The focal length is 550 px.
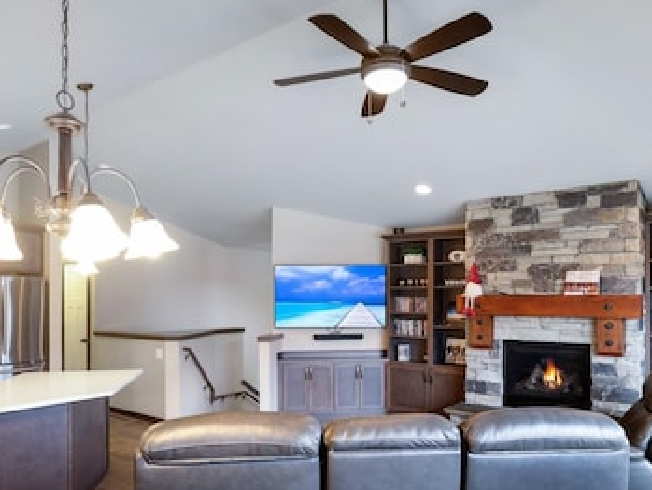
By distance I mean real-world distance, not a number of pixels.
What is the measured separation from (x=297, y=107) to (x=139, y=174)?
271 centimetres

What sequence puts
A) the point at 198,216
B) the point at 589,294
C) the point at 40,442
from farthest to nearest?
the point at 198,216 > the point at 589,294 > the point at 40,442

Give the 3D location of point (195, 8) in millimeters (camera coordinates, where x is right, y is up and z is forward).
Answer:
(-659, 1181, 2923)

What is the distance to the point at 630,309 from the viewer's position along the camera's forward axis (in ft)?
15.7

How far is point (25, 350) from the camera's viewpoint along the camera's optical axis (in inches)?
209

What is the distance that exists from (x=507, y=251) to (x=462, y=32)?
343 cm

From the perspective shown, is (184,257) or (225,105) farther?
(184,257)

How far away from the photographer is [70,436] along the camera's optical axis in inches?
137

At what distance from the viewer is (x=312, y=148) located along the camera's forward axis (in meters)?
5.29

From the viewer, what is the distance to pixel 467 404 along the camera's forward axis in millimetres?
5682

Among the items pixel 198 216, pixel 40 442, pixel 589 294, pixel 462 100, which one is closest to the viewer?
pixel 40 442

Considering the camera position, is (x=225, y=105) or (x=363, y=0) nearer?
(x=363, y=0)

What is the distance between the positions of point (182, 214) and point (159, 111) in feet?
9.05

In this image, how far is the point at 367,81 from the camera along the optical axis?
9.28 feet

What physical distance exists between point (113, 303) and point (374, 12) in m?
5.72

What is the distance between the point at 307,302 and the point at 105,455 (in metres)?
3.03

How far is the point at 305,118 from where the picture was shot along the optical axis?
4.78m

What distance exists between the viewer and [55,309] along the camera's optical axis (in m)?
5.70

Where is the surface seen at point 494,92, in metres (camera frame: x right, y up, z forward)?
(1.20, 1.07, 4.02)

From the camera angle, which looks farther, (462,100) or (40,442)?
(462,100)

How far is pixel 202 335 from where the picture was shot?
7131 mm

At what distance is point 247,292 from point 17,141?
4.40 m

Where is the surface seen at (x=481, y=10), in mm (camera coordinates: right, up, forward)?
(897, 1336, 3302)
